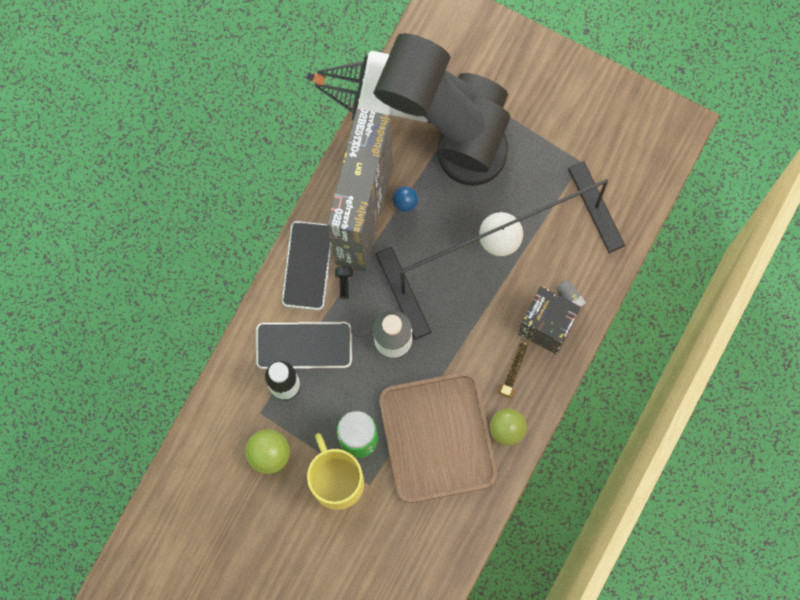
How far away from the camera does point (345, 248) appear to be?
3.042 meters

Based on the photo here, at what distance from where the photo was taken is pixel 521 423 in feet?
10.126

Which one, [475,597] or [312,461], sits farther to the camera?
[475,597]

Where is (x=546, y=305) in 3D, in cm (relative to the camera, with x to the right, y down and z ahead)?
(23.4, 0.9, 305.0)

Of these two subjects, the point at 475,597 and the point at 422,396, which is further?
the point at 475,597

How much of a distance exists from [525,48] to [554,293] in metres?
0.468

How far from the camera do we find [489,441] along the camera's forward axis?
10.216ft

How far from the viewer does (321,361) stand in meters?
3.150

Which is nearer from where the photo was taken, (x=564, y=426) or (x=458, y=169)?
(x=458, y=169)

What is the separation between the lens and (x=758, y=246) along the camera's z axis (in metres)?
2.956

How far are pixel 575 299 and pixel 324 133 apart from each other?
1.082 meters

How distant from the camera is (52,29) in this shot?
162.05 inches

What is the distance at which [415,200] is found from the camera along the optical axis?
3.175 meters

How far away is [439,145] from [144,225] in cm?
104.0

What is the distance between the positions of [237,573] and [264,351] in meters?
0.366

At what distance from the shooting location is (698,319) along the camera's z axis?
11.939 ft

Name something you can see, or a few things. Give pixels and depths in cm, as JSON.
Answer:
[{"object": "bottle", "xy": [392, 334], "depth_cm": 302.1}, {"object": "ball", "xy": [405, 199], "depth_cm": 316.6}]

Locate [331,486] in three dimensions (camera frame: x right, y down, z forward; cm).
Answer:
(-11.2, 30.5, 311.5)
